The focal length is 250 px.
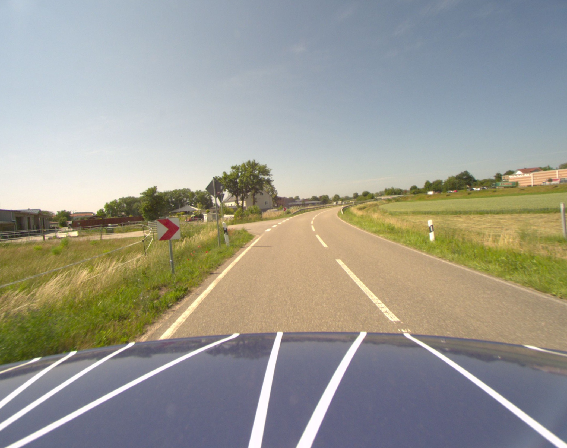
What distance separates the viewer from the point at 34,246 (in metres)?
21.0

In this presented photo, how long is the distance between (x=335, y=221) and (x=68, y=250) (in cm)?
2212

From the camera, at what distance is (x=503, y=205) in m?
32.9

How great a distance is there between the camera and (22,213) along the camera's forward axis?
5161 centimetres

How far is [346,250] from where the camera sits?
913cm

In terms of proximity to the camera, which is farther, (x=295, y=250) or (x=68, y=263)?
(x=68, y=263)

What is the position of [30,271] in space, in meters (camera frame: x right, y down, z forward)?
(-12.11, 2.24, 11.87)

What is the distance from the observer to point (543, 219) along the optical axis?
71.3ft

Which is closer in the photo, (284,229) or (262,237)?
(262,237)

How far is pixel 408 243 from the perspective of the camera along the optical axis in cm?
982

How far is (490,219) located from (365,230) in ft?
58.7

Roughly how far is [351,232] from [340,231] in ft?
2.18

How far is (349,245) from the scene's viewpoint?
1025cm

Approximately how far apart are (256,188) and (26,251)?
55.3 metres

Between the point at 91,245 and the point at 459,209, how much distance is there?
136 feet

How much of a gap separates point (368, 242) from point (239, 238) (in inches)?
246

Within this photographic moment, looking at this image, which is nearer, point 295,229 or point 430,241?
point 430,241

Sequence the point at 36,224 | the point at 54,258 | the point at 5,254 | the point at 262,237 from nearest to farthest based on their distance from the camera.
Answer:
1. the point at 262,237
2. the point at 54,258
3. the point at 5,254
4. the point at 36,224

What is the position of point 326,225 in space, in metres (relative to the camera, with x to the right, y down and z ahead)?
(3.35, 0.11, 19.49)

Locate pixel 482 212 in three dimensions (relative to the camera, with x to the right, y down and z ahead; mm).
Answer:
(24397, -1499, 30502)

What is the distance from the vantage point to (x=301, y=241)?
11.4m

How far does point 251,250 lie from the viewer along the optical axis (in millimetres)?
9607

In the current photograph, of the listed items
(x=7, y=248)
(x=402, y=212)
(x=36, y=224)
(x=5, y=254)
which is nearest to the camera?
(x=5, y=254)
